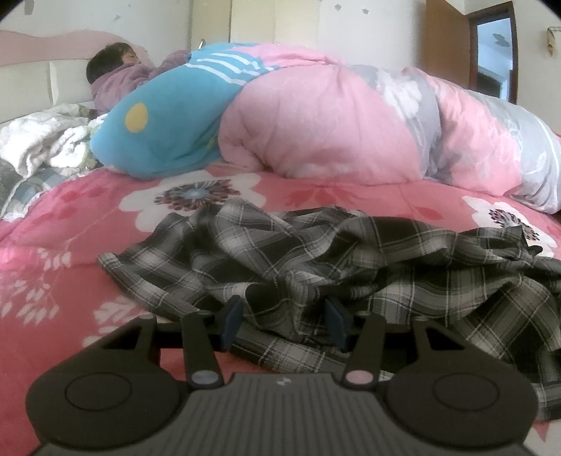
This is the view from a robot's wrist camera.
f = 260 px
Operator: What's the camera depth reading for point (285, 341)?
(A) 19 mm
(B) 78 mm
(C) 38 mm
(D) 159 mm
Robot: D
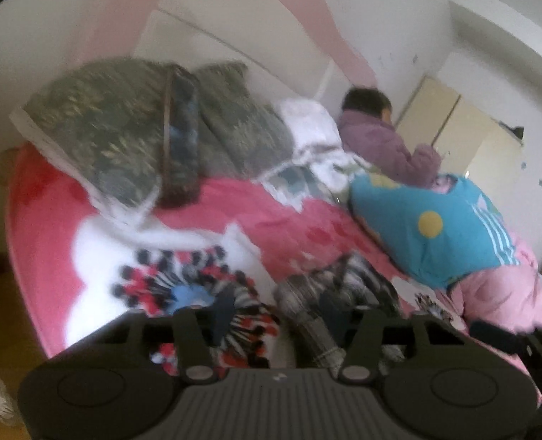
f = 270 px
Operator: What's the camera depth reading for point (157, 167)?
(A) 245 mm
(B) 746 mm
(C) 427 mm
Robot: A
